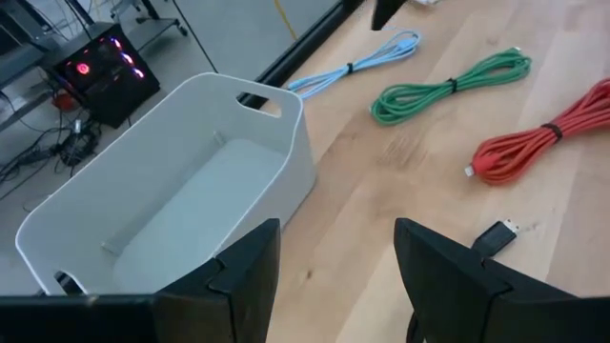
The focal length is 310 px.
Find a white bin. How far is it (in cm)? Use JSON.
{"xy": [181, 194], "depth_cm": 30.8}
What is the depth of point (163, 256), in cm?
26.9
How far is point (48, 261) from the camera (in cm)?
21.2
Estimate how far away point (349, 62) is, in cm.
38.5
